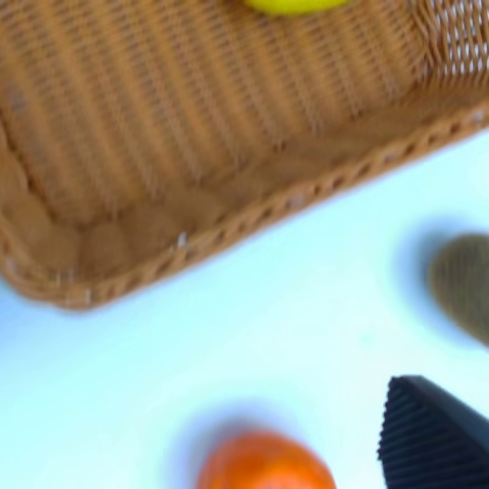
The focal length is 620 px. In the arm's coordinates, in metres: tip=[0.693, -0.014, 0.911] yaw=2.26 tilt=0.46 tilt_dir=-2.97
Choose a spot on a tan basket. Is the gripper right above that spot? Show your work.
Tan basket: pixel (114, 140)
Spot straight below the gripper: (79, 305)
Error right in the picture ≈ 0.017 m
Error up in the picture ≈ 0.084 m
Picture right, in the arm's axes = (cos(yaw), sin(yaw)) = (cos(2.26), sin(2.26)) = (-0.636, 0.772)
Picture up, in the arm's axes = (-sin(yaw), cos(yaw)) = (-0.772, -0.636)
Move = error right × picture right + error up × picture up = 0.017 × (-0.636, 0.772) + 0.084 × (-0.772, -0.636) = (-0.076, -0.040) m
Goal = tip + move = (0.693, -0.014) + (-0.076, -0.040) = (0.617, -0.054) m
Length of the move = √((-0.076)² + (-0.040)²) = 0.086 m
Lined up (within 0.02 m)? 0.086 ≥ 0.02, so no
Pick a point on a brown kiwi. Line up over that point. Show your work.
Brown kiwi: pixel (465, 308)
Spot straight below the gripper: (79, 305)
Error right in the picture ≈ 0.199 m
Error up in the picture ≈ -0.004 m
Picture right, in the arm's axes = (cos(yaw), sin(yaw)) = (cos(2.26), sin(2.26)) = (-0.636, 0.772)
Picture up, in the arm's axes = (-sin(yaw), cos(yaw)) = (-0.772, -0.636)
Move = error right × picture right + error up × picture up = 0.199 × (-0.636, 0.772) + (-0.004) × (-0.772, -0.636) = (-0.123, 0.156) m
Goal = tip + move = (0.693, -0.014) + (-0.123, 0.156) = (0.570, 0.142) m
Length of the move = √((-0.123)² + 0.156²) = 0.199 m
Lined up before moving (within 0.02 m)? 0.199 ≥ 0.02, so no
